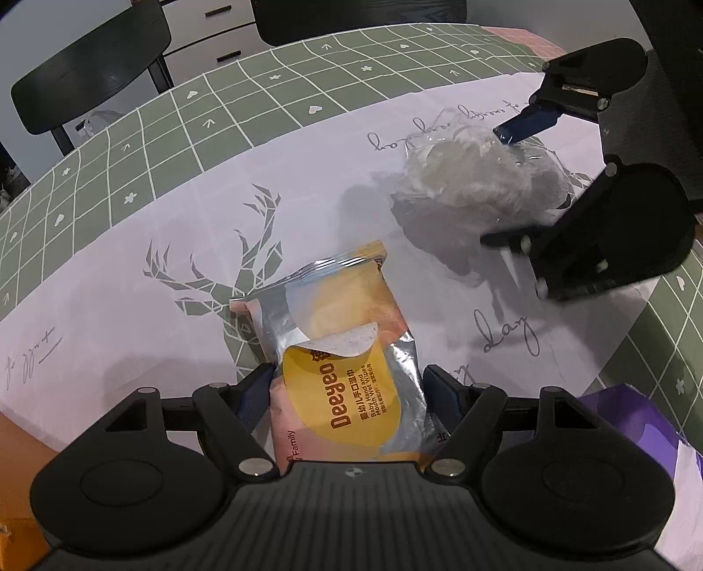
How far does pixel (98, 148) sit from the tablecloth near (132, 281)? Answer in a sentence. Taking depth into account, the tablecloth near (132, 281) and pixel (98, 148) are 23.8 cm apart.
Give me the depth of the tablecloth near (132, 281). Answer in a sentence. Relative to the camera, the tablecloth near (132, 281) sits at a depth of 19.8 cm.
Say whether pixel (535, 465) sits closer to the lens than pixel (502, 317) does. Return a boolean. True
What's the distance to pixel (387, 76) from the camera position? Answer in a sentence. The camera's distance to pixel (387, 76) comes out to 31.0 cm.
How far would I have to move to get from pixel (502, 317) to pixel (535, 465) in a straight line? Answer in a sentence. The 3D distance between pixel (502, 317) and pixel (535, 465) comes to 13.9 cm.
